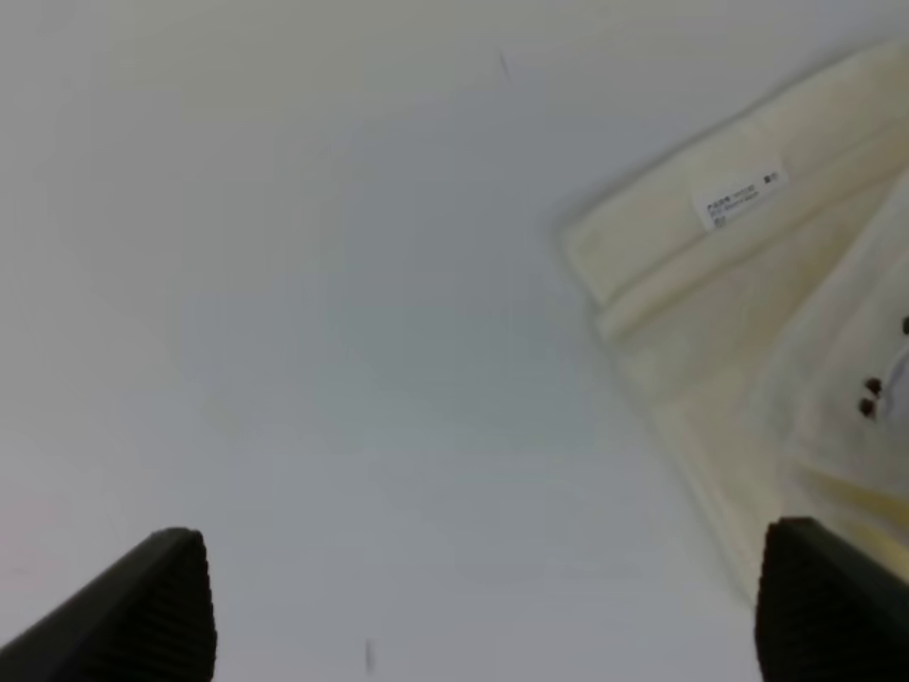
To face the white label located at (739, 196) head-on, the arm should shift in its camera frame up.
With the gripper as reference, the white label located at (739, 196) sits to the right.
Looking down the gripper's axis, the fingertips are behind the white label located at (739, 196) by 15.5 centimeters.
